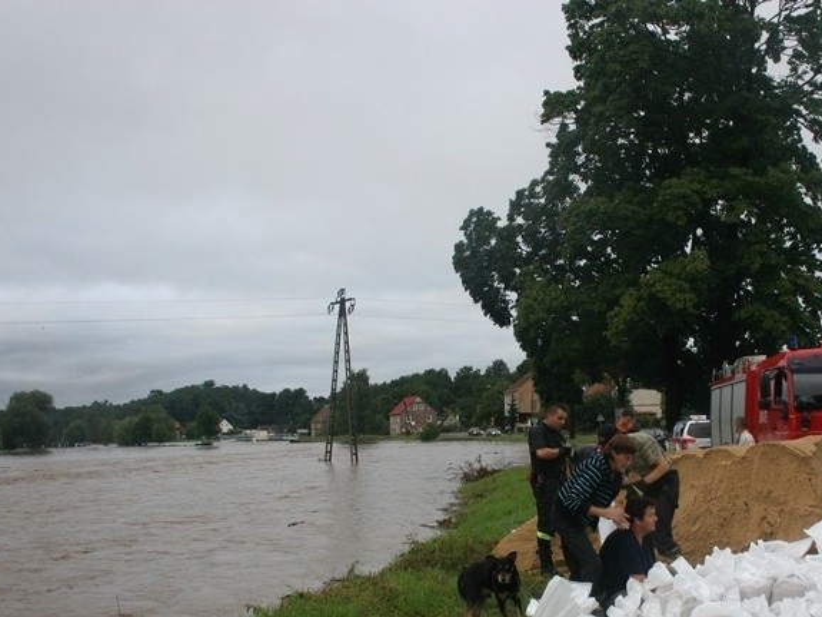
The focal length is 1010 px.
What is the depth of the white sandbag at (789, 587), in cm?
650.0
